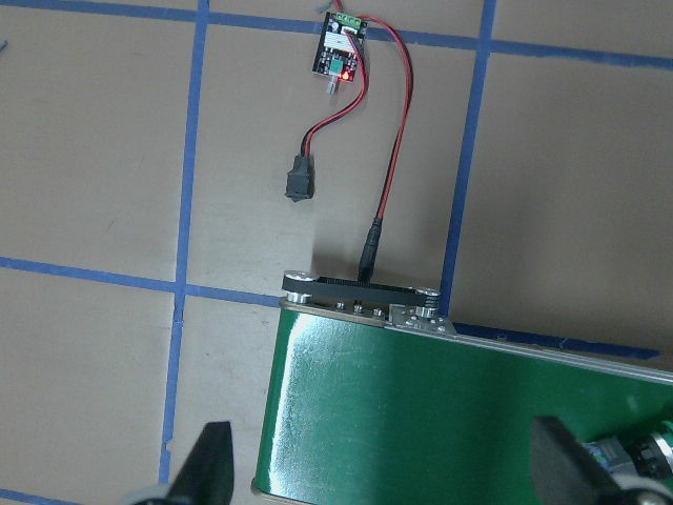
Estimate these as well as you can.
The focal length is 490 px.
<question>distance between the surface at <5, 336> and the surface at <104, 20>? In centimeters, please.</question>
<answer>31.2 centimeters.</answer>
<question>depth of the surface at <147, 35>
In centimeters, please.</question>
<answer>42.7 centimeters.</answer>
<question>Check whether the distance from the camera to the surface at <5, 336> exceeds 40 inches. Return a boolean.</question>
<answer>False</answer>
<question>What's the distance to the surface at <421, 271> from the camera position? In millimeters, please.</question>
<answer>426 millimeters.</answer>
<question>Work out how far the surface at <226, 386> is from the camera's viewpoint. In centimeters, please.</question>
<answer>45.6 centimeters.</answer>
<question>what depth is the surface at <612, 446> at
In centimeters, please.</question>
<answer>34.7 centimeters.</answer>
